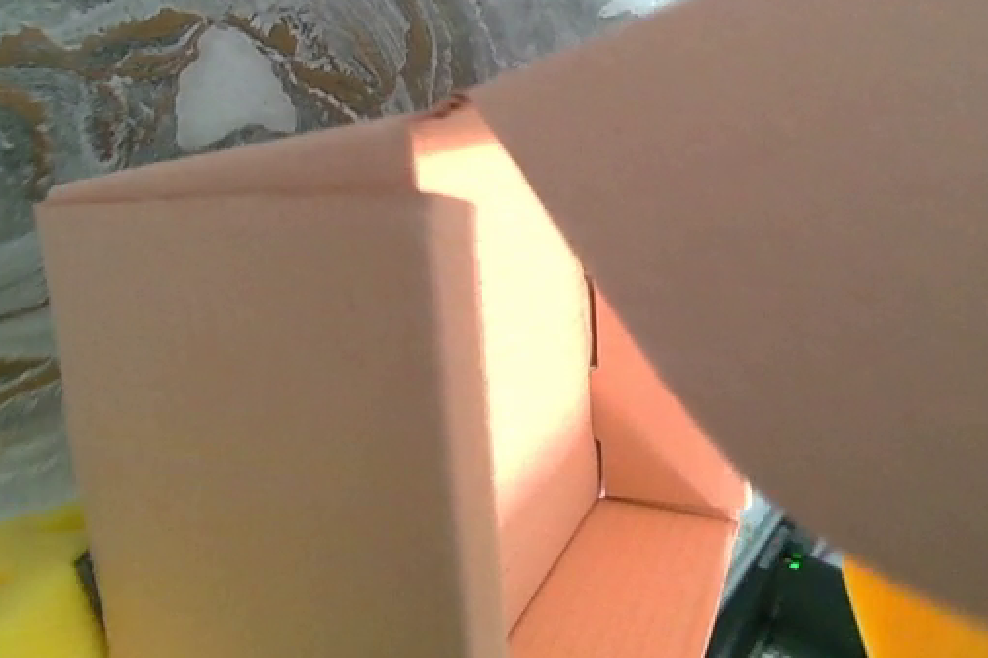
### in gripper frame, up/down to the paper box @ [391, 469]?
Approximately 3.3 centimeters up.

